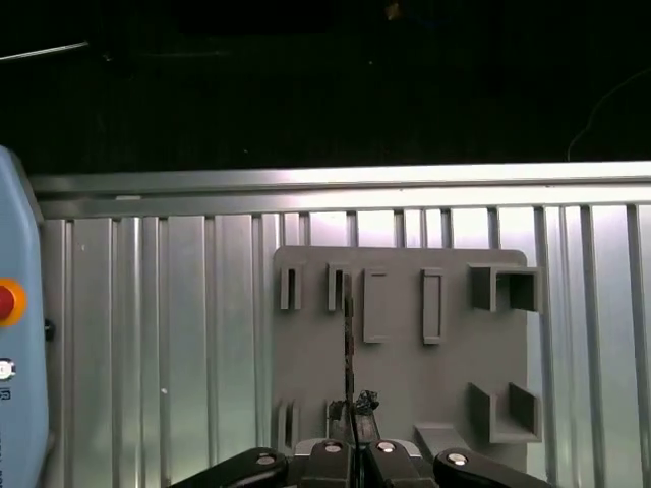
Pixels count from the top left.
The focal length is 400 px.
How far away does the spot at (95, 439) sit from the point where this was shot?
12.9 in
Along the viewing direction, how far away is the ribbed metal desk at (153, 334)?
13.1 in
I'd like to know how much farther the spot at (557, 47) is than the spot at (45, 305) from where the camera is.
32.7 in
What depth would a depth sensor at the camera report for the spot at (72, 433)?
13.0 in
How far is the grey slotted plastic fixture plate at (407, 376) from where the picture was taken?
12.8 in
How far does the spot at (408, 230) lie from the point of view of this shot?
13.3 in
